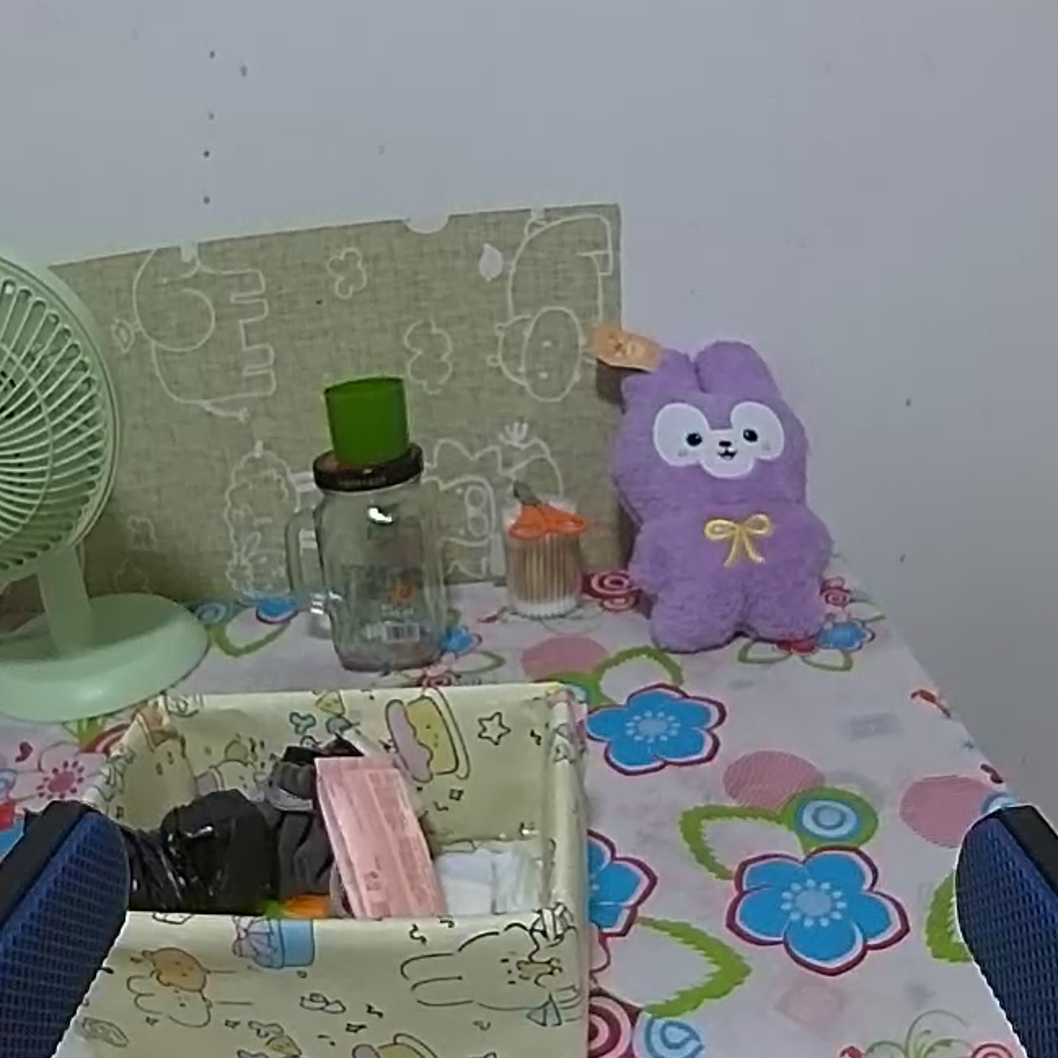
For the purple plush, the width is 11.9 cm.
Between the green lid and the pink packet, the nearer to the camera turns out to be the pink packet.
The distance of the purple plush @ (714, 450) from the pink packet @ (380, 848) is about 38.7 cm.
